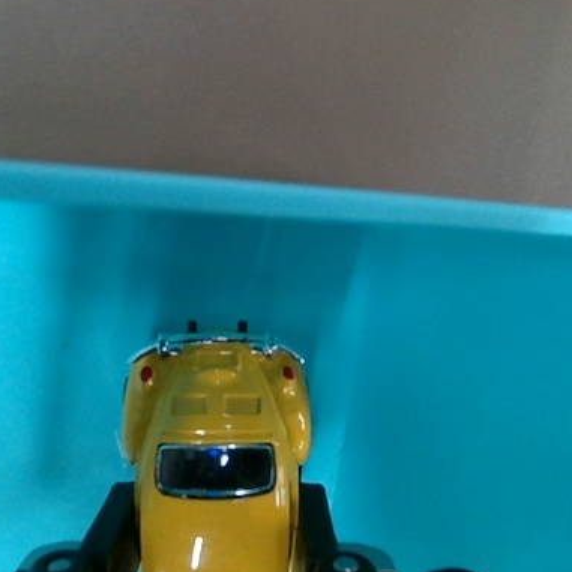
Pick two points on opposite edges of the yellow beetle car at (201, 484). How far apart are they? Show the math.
Physical span ≈ 3.7 cm
Opposite edges: (135, 484), (298, 484)
Span in pixels = 298 - 135 = 163 px
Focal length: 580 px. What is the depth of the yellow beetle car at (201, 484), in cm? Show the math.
Distance = focal length * physical span / span in pixels = 580 * 3.7 / 163 = 13.2 cm
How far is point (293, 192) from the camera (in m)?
0.120
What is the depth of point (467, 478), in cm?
16.1
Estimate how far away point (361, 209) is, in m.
0.137
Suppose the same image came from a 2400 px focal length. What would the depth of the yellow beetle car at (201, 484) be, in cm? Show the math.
Distance = focal length * physical span / span in pixels = 2400 * 3.7 / 163 = 54.5 cm
